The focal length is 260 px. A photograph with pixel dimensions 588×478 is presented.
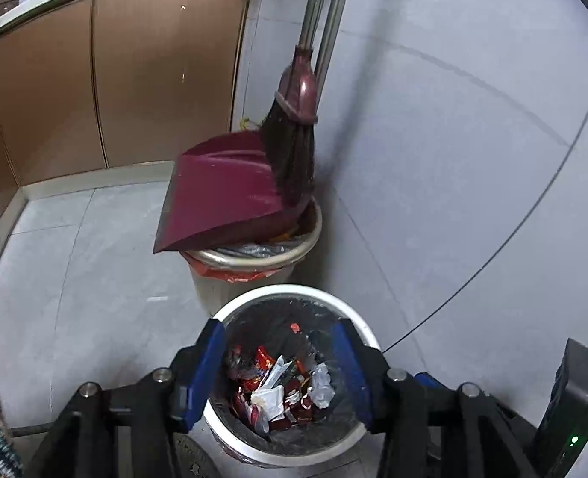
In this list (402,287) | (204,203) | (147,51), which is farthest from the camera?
(147,51)

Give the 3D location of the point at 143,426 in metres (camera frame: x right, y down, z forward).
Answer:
(-0.040, 0.050, 0.048)

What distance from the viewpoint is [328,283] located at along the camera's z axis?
0.55 meters

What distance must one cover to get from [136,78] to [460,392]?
88.8 centimetres

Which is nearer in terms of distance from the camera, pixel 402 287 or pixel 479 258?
pixel 479 258

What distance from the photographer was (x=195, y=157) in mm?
489

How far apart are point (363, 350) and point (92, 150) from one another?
97.3cm

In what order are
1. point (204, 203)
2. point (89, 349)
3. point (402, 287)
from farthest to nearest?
point (89, 349)
point (204, 203)
point (402, 287)

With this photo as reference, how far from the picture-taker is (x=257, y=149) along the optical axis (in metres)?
0.50

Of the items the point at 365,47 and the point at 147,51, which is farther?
the point at 147,51

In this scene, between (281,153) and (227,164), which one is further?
(227,164)

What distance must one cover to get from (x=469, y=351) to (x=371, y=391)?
0.784ft

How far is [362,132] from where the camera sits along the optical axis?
396 millimetres

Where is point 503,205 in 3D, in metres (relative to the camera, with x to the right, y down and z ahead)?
(0.198, -0.035, 0.188)

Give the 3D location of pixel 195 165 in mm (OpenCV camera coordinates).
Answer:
(-187, -143, 467)

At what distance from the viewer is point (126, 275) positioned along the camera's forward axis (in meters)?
0.59

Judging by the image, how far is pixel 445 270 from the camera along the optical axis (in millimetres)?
267

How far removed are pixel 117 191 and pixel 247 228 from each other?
2.409ft

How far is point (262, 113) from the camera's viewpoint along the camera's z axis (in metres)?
0.60

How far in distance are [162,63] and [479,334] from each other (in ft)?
2.96

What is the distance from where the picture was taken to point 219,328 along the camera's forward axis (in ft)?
0.35

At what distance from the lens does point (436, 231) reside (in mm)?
277

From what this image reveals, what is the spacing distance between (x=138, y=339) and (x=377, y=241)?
0.54 meters
